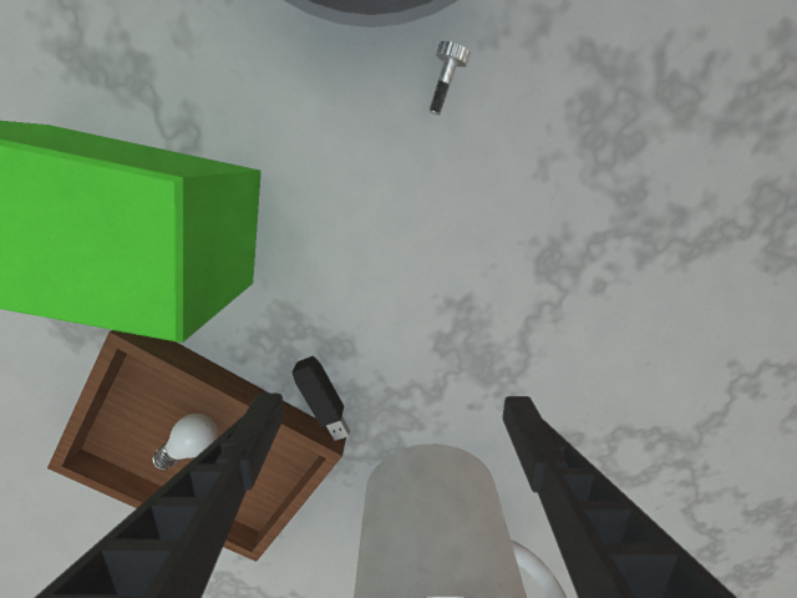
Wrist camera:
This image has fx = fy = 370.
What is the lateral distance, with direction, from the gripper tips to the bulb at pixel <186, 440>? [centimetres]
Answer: Left: 10.0 cm.
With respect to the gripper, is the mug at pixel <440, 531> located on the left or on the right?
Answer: Right.
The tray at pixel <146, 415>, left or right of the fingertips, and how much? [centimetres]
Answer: Left: 13.3 cm.
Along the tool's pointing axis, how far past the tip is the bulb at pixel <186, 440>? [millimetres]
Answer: 33 mm.
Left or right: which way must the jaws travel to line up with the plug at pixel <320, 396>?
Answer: Left.
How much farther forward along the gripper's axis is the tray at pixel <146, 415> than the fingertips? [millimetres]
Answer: 53 mm.
